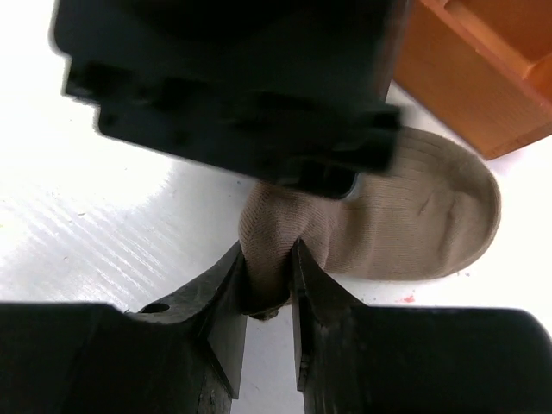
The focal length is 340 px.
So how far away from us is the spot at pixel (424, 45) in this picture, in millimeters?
About 178 mm.
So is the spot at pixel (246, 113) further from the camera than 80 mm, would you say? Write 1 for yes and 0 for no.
0
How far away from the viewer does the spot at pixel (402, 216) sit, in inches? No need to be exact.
Looks like 7 in.
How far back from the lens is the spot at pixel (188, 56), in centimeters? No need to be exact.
Maybe 6 cm.
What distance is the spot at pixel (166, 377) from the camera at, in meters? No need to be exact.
It's 0.03 m away.
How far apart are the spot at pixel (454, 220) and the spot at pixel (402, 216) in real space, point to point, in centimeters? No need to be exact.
Roughly 3 cm in a straight line.
